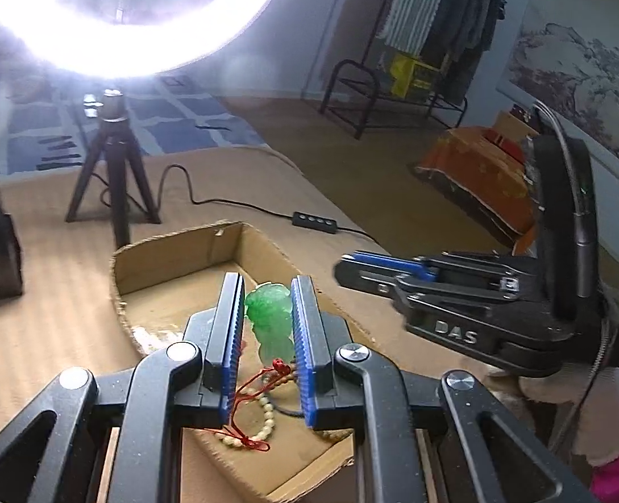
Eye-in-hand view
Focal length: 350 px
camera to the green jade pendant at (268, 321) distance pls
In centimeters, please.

It's roughly 11.8 cm from the lens.

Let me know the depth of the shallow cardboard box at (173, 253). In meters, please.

0.344 m.

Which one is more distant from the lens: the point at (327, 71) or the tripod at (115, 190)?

Looks like the point at (327, 71).

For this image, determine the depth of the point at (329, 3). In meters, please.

1.695 m.

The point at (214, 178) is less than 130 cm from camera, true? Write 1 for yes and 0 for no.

1

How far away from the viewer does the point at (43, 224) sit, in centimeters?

I'd estimate 34.0 cm.

